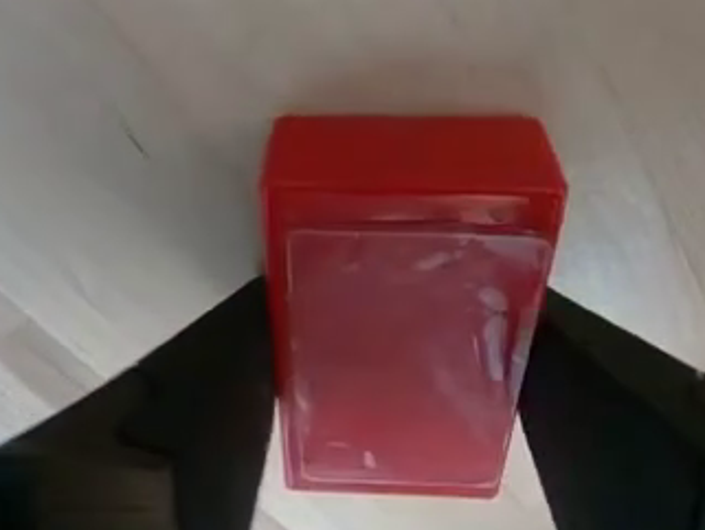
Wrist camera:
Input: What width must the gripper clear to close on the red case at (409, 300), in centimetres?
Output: 3.4cm
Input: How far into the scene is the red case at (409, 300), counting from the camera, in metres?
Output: 0.089m
